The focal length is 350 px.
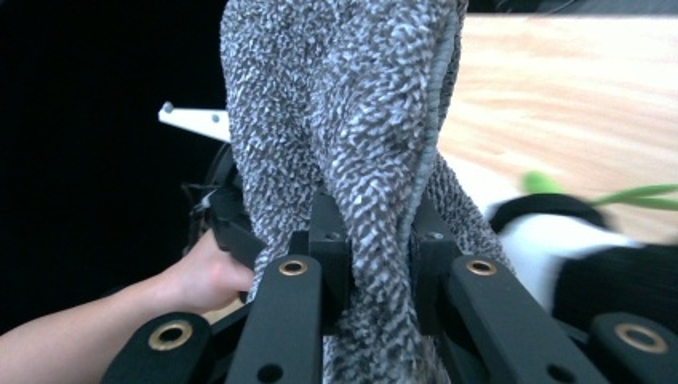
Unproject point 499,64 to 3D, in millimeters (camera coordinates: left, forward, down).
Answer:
(-187, 401, -147)

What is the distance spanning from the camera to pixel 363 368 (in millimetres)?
75

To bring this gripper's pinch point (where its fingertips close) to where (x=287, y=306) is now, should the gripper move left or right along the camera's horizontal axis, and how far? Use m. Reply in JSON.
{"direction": "left", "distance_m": 0.018}

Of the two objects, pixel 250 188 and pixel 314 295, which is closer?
pixel 314 295

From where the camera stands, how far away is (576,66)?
34.3 centimetres

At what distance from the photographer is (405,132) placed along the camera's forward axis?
79 millimetres

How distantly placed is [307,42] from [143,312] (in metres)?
0.280

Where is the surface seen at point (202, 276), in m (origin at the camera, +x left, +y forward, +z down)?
(0.105, 0.267, 0.065)

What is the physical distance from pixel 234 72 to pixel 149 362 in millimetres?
85

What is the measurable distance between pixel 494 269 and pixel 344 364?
0.126 ft

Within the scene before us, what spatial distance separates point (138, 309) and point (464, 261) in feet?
0.977

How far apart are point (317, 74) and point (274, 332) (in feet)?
0.226

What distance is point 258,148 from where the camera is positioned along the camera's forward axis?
0.106 meters

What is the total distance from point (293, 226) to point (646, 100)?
1.098ft

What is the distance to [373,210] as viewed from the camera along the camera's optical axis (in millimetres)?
76

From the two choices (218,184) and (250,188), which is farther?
(218,184)

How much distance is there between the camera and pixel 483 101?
0.383 m

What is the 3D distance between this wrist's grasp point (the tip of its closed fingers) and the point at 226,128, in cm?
13.9

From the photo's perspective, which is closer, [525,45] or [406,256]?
[406,256]

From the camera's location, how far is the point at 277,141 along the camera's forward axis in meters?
0.105

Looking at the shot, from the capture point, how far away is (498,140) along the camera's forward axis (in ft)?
1.126

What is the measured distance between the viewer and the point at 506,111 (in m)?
0.358

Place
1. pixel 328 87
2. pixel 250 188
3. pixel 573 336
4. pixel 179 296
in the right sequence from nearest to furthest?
pixel 573 336 < pixel 328 87 < pixel 250 188 < pixel 179 296

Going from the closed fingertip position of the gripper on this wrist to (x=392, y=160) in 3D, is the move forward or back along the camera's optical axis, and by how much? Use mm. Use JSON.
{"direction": "back", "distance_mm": 33}

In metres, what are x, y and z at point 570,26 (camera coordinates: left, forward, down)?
(-0.253, 0.377, -0.180)

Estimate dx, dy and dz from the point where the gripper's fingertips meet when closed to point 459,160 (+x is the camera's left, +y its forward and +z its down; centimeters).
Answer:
(-11.5, 24.2, -3.8)

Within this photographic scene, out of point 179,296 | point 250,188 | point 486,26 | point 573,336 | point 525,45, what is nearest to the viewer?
point 573,336
